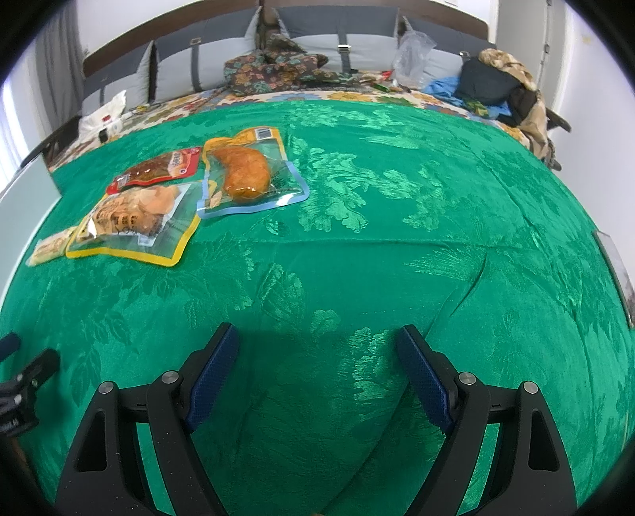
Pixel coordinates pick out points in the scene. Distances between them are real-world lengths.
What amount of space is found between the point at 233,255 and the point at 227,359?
0.073 m

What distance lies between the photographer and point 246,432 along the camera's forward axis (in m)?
0.089

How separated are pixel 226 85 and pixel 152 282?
108.6 cm

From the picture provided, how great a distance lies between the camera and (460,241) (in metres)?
0.156

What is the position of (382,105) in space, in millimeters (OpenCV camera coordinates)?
(121, -280, 360)

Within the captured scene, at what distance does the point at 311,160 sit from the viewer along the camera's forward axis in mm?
222

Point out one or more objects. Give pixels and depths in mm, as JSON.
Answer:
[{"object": "red pouch", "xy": [159, 167], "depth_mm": 221}, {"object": "orange sausage", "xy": [248, 175], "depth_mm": 178}, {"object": "yellow-edged pouch", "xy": [131, 226], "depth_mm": 148}]

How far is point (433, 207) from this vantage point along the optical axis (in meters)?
0.180

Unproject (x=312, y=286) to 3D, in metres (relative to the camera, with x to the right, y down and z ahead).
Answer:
(-0.001, 0.013, 0.136)

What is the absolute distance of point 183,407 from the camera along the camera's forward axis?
2.33 inches

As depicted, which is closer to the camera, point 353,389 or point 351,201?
point 353,389

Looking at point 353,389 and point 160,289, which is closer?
point 353,389

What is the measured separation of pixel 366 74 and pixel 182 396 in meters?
1.079

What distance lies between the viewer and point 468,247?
0.154 m

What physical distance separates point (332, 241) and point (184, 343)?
10.9 centimetres

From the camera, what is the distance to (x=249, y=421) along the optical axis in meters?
0.092

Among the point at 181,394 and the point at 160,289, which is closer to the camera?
the point at 181,394

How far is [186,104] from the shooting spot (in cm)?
70.8
